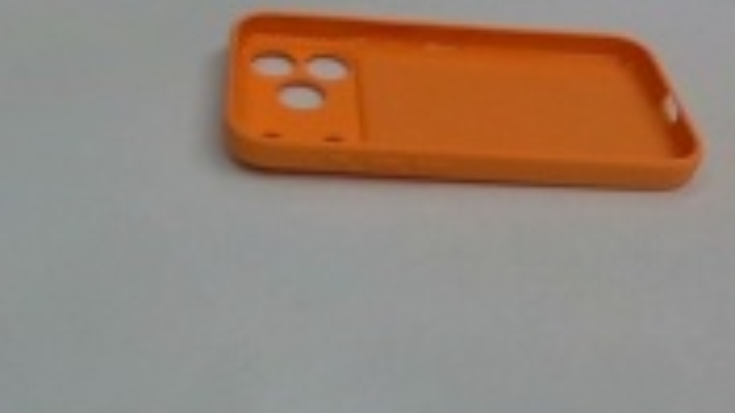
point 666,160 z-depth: 29 cm
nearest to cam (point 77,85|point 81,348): point 81,348
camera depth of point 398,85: 32 cm
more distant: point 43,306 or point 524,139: point 524,139
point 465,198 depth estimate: 28 cm
